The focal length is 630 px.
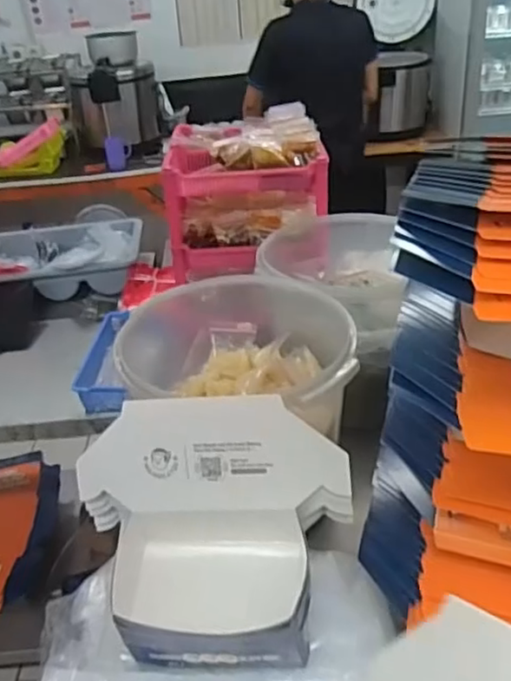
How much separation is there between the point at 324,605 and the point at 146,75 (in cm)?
217.7

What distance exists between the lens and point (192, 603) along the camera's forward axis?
0.703 metres

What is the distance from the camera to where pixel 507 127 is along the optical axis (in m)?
2.332

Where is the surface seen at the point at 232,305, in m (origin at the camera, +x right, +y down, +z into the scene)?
(-0.046, -0.071, 1.267)

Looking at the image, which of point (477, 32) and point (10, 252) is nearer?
point (10, 252)

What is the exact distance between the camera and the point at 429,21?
250.5 centimetres

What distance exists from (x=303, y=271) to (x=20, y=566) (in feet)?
3.122

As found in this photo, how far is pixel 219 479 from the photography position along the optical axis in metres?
0.665

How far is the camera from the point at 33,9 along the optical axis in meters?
2.466

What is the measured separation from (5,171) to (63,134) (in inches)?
10.12

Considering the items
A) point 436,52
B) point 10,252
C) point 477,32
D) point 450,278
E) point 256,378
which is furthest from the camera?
point 436,52

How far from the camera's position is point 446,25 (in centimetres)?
252.3

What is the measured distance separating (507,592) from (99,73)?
2173mm

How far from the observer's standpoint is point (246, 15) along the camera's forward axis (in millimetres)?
2558

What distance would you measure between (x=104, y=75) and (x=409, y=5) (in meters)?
1.238

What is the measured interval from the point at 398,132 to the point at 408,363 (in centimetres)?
210.8

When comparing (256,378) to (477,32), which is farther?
(477,32)

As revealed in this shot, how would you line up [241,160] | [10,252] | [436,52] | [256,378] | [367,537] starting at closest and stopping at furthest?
[367,537]
[256,378]
[241,160]
[10,252]
[436,52]

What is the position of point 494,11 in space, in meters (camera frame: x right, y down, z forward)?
(0.847, -1.170, 2.235)

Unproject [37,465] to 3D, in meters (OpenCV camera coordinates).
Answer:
(-0.577, 0.330, 1.657)

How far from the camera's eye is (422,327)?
59.3 centimetres

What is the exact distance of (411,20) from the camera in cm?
248.4

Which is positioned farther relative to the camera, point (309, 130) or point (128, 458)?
point (309, 130)
